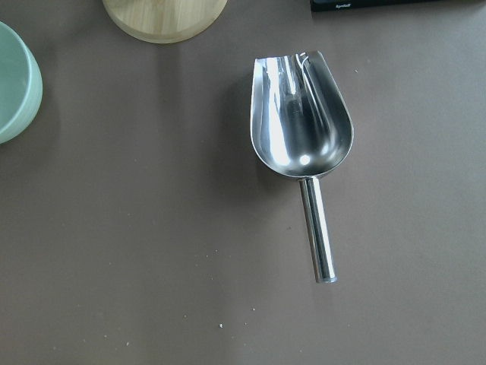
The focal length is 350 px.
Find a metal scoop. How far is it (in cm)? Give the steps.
Position in the image: (301, 125)
Edge pixels: (291, 55), (322, 281)
Apparent size = √((322 − 291)² + (281 − 55)²) = 228 px
Physical size ≈ 23.5 cm
Depth = focal length × physical size / apparent size = 350 × 23.5 / 228 = 36.1 cm
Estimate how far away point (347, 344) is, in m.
0.35
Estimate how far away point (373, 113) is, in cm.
37.6
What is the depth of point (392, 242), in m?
0.36
